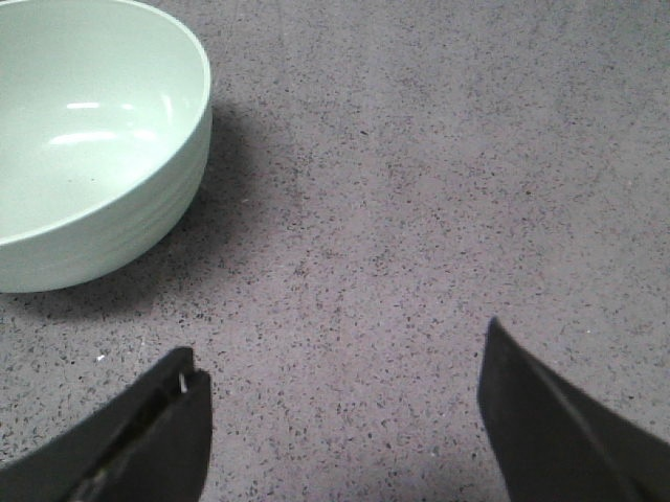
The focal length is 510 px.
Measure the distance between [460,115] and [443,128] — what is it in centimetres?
2.0

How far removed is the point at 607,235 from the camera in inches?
13.15

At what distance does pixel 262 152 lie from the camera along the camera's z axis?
0.378 metres

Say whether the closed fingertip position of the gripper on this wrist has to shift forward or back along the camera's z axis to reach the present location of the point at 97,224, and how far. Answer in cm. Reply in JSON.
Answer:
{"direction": "forward", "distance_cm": 10.8}

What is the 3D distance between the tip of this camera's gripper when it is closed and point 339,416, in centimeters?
16.0

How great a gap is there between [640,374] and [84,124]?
379mm

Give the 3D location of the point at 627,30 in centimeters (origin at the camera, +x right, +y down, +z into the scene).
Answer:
(27.0, -19.0, 47.4)

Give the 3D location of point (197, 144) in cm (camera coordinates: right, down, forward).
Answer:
(-6.7, -4.7, 25.9)

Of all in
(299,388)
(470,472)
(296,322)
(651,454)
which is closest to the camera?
(651,454)

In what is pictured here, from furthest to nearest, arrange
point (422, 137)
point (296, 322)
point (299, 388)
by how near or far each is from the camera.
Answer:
point (422, 137), point (296, 322), point (299, 388)

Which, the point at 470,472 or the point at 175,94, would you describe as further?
the point at 175,94

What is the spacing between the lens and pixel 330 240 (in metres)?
0.331

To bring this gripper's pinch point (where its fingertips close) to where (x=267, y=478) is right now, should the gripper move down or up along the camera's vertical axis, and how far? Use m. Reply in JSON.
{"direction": "down", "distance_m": 0.082}

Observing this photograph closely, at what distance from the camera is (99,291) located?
12.09 inches

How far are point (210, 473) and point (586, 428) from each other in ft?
0.705

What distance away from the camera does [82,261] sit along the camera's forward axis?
241 millimetres

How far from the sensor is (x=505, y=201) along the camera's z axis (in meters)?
0.351

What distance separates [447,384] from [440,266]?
0.248 feet

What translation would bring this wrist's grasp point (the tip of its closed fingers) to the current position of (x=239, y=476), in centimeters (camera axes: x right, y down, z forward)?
(-4.7, 8.2, 13.2)

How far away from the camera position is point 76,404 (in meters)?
0.268

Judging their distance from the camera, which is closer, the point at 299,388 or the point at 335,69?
the point at 299,388

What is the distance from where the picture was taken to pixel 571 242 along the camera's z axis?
1.087ft

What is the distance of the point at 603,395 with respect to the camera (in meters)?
0.272

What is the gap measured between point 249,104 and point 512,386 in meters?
0.356

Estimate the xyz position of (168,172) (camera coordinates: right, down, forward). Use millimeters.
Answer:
(-76, -31, 240)

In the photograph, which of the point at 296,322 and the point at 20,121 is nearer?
the point at 296,322

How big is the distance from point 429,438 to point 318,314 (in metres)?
0.089
